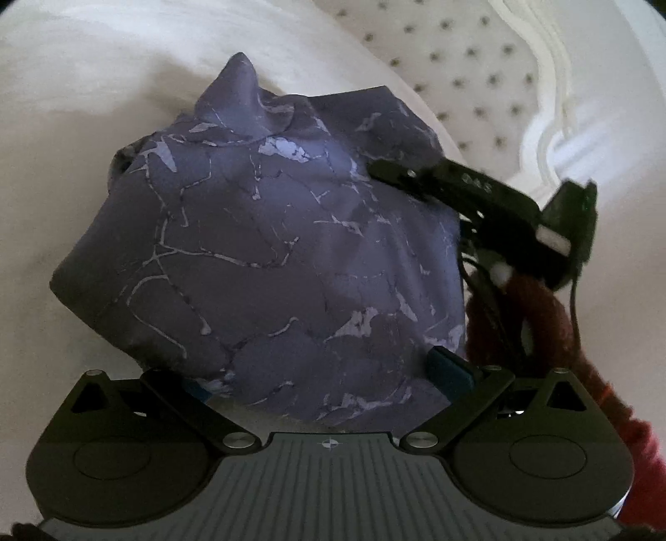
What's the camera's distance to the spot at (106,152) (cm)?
~17 cm.
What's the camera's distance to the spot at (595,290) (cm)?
~111 cm.
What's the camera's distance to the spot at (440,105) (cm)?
~106 cm.
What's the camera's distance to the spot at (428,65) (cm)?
~97 cm.
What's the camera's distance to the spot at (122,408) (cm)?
~6 cm.
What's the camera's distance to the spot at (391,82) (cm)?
~92 cm.
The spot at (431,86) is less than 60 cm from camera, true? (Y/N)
N.
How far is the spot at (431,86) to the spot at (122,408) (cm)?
~134 cm.
